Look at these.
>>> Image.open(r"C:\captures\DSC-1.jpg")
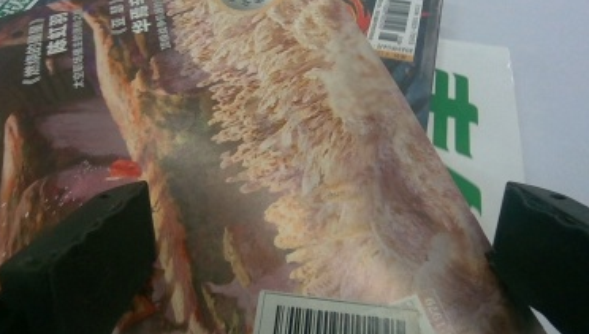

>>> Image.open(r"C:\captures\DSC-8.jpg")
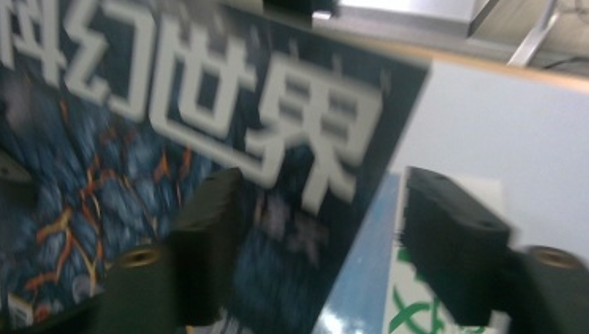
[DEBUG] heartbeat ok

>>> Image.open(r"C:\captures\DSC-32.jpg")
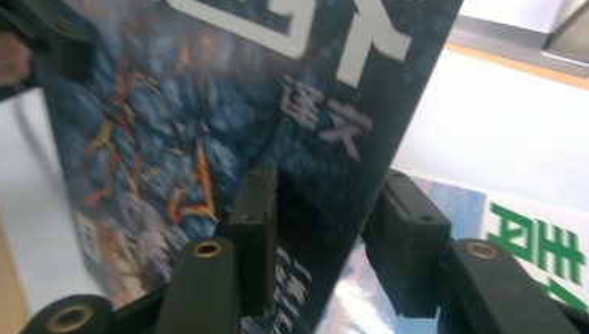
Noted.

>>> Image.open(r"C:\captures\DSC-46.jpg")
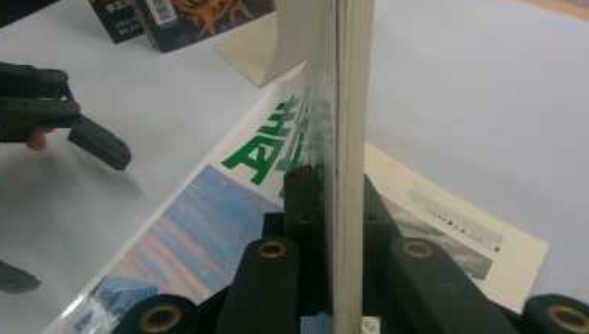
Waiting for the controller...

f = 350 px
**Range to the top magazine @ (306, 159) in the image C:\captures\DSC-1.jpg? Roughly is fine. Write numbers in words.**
ninety-six millimetres

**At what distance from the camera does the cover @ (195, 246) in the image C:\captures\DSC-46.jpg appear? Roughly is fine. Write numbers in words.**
two hundred fifteen millimetres

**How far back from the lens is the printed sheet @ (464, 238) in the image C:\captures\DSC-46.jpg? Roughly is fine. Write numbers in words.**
two hundred two millimetres

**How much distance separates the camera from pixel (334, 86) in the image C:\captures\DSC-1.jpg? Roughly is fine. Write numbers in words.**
one hundred ten millimetres

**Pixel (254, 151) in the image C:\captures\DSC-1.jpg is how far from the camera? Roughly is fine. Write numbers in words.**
ninety-nine millimetres

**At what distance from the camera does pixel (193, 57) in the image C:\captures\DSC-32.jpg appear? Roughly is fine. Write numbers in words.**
one hundred twenty-two millimetres

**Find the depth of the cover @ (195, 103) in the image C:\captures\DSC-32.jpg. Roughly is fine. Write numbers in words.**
one hundred twenty-eight millimetres

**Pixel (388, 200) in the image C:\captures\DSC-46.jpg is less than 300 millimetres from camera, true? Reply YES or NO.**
YES

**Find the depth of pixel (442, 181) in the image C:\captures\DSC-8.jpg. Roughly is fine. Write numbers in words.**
ninety-three millimetres

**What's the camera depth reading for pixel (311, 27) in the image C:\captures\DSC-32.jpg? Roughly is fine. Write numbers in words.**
seventy-nine millimetres

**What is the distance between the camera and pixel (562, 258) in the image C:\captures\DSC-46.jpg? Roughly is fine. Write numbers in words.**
one hundred eighty-eight millimetres

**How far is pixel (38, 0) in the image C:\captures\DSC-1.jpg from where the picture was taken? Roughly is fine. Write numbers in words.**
one hundred sixty-five millimetres

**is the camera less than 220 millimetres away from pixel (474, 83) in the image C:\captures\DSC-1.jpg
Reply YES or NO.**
YES

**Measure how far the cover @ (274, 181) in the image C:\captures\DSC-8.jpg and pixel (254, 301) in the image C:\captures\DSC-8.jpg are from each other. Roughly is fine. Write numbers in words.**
fifty-one millimetres

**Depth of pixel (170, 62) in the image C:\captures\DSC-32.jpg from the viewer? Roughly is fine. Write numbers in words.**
one hundred twenty-eight millimetres

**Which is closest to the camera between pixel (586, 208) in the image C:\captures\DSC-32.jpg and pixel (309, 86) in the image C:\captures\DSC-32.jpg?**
pixel (309, 86) in the image C:\captures\DSC-32.jpg

